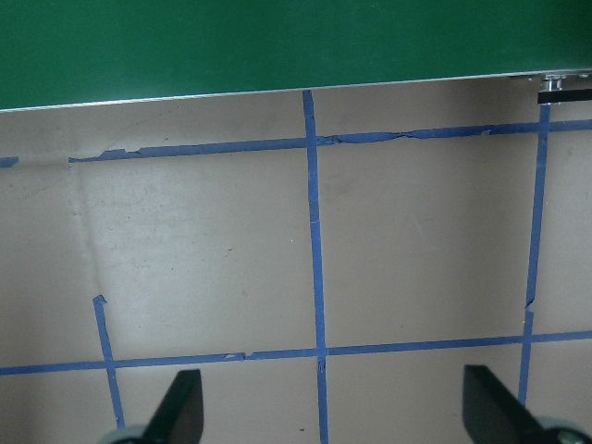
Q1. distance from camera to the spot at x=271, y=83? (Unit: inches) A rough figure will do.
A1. ~14 inches

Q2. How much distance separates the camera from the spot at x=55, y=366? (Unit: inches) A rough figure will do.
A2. ~20 inches

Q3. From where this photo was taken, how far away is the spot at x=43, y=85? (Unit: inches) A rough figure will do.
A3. ~14 inches

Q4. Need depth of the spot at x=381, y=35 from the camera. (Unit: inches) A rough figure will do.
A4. ~14 inches

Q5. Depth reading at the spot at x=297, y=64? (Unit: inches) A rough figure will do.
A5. ~14 inches

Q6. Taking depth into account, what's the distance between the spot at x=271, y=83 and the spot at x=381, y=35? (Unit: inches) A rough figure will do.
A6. ~4 inches

